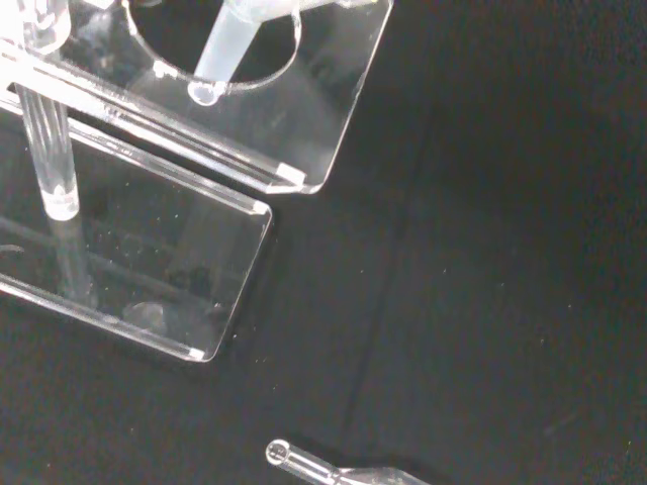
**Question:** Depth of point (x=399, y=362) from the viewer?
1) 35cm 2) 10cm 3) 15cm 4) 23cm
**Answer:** 1

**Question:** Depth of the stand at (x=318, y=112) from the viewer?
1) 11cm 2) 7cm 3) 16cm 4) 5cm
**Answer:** 3

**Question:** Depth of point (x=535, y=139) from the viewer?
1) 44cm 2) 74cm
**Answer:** 1

